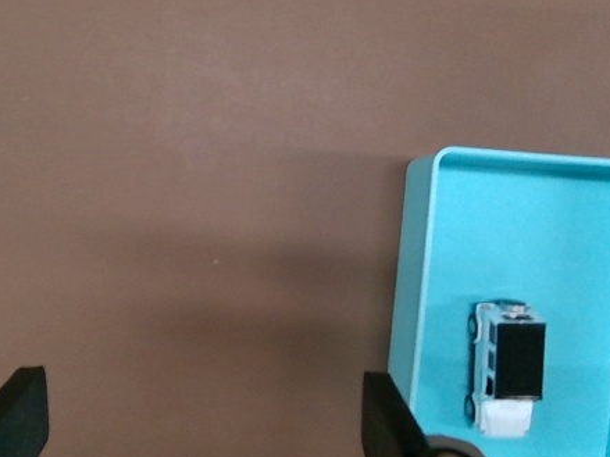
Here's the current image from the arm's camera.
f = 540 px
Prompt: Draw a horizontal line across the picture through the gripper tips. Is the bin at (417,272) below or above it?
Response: Above.

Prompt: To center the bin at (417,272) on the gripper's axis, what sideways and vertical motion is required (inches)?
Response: 6.0 in to the right, 1.5 in down.

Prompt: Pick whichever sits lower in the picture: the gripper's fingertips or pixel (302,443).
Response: Pixel (302,443).

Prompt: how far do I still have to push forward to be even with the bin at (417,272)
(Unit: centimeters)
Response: 26.6 cm.

